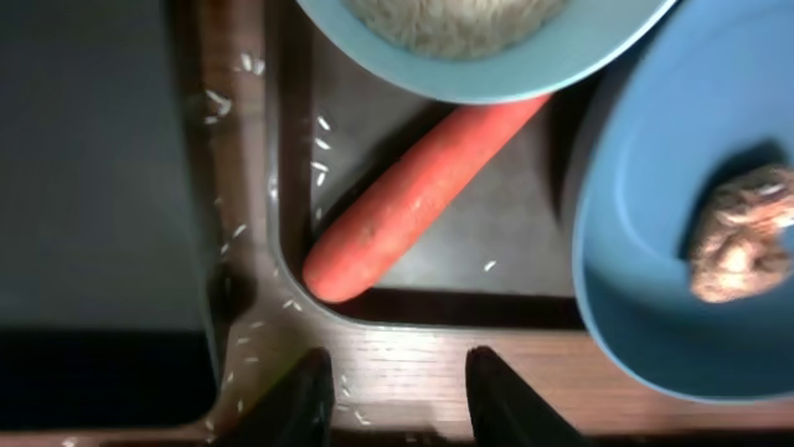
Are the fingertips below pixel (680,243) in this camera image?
yes

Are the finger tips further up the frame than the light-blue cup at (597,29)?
no

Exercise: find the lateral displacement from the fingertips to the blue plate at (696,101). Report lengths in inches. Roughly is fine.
right 5 inches

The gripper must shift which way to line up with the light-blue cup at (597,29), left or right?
right

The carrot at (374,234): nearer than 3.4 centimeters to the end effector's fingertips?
no

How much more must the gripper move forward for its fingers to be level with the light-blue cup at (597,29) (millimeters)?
58 millimeters

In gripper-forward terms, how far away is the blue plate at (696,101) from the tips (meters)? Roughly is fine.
0.10 meters

